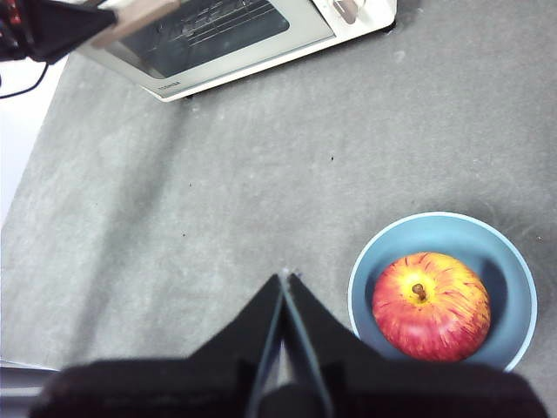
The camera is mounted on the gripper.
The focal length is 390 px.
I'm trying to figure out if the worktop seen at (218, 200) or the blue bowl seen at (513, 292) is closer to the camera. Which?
The blue bowl is nearer.
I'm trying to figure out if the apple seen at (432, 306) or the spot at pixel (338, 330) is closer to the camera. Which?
The spot at pixel (338, 330) is nearer.
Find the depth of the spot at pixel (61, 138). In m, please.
About 0.829 m.
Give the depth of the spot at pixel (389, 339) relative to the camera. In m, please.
About 0.264 m.
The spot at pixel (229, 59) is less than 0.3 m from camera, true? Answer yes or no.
No
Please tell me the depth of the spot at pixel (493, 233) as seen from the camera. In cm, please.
I'd estimate 25.7 cm.
